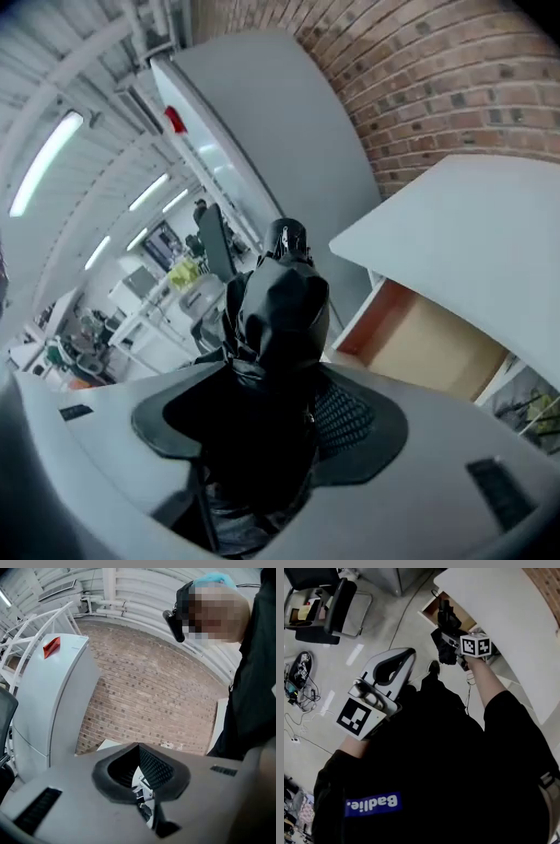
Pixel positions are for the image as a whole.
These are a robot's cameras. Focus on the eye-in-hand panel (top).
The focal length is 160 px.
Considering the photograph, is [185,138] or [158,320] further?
[158,320]

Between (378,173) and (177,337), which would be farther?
(177,337)

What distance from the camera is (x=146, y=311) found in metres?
1.136

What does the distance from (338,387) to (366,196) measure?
2.653 feet

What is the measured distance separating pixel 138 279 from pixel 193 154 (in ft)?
3.801

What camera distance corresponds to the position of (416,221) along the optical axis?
0.793 feet

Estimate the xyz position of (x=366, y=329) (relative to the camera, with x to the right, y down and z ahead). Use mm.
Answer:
(213, 117, 373)

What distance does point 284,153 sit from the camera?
48.2cm

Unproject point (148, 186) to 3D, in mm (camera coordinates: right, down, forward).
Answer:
(-2808, -2062, 2700)

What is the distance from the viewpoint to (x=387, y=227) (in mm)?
271

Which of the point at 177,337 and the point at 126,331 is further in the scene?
the point at 177,337

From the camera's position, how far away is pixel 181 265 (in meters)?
2.797

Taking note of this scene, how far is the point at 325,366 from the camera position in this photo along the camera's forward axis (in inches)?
3.26

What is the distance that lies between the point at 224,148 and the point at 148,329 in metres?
1.634

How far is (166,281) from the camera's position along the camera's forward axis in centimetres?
153.4

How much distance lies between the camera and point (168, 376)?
6.1cm

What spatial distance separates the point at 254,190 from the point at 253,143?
0.156 meters
